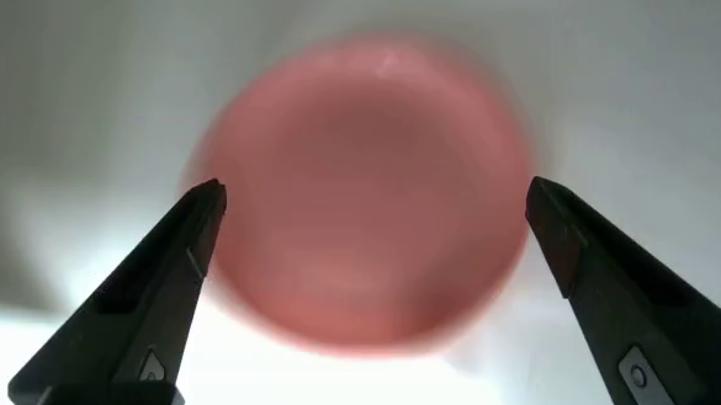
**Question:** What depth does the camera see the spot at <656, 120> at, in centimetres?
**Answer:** 17.6 centimetres

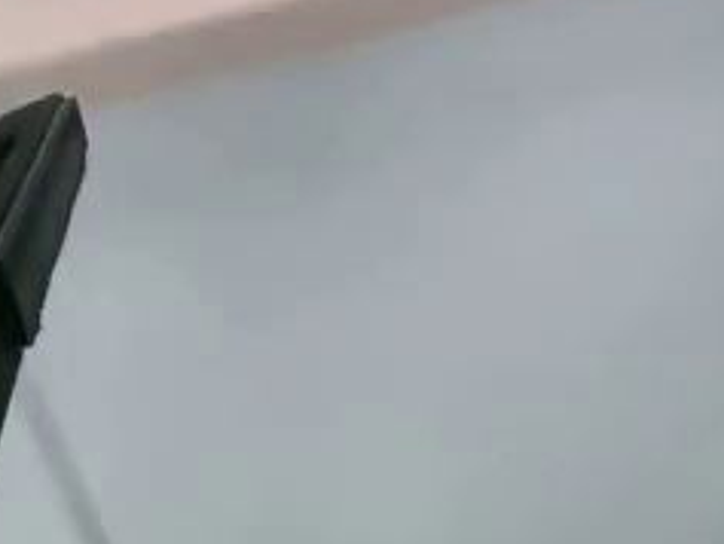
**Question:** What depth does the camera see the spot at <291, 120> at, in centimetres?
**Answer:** 32.0 centimetres

